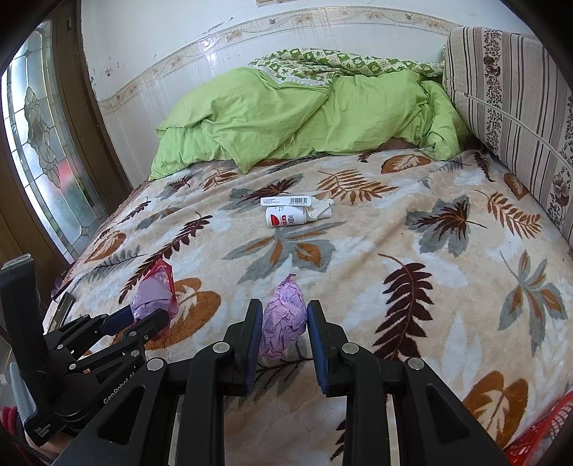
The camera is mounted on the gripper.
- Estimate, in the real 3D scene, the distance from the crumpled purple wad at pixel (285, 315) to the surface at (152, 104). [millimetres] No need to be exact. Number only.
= 1214
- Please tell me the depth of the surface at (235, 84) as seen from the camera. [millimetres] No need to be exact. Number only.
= 534
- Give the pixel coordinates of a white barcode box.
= (288, 201)
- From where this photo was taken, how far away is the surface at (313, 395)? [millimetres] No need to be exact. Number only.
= 147
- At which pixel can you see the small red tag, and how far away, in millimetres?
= can't see any small red tag
